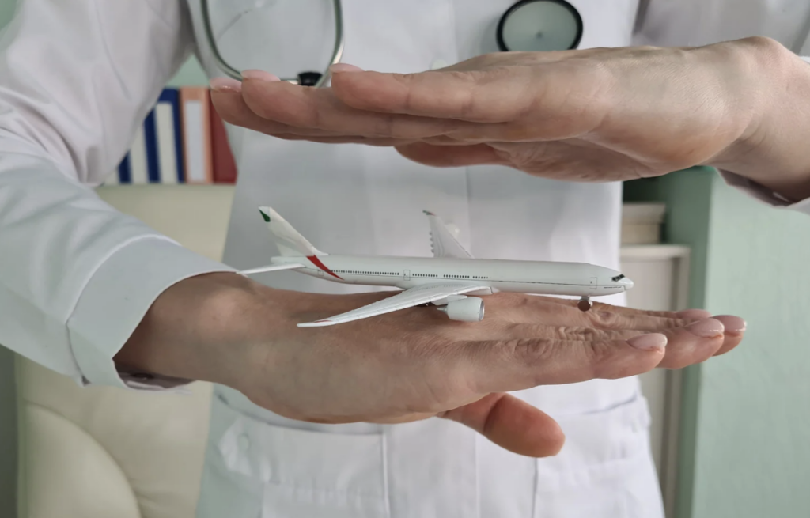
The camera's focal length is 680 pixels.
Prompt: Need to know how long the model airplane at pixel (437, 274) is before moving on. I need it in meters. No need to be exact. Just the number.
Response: 0.13

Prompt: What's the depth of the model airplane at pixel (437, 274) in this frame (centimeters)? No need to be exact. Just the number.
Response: 23

